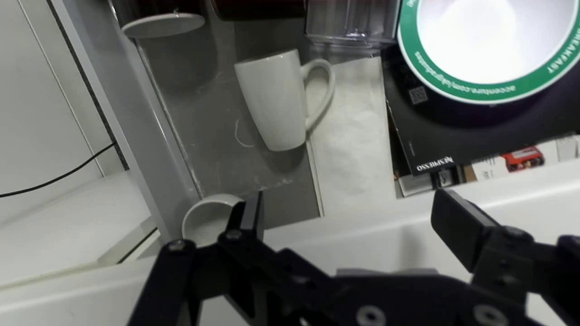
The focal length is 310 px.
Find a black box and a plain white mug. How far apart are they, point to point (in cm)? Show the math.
Black box: at (454, 131), depth ≈ 33.8 cm
Plain white mug: at (273, 75), depth ≈ 31.3 cm
Gap across the image ≈ 20.4 cm
Depth gap = 33.8 - 31.3 = 2.5 cm
Straight-line distance = sqrt(gap across the image^2 + depth gap^2) = sqrt(20.4^2 + 2.5^2) = 20.6 cm
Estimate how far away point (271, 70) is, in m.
0.311
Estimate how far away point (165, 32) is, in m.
0.359
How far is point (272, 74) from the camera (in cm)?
31.2
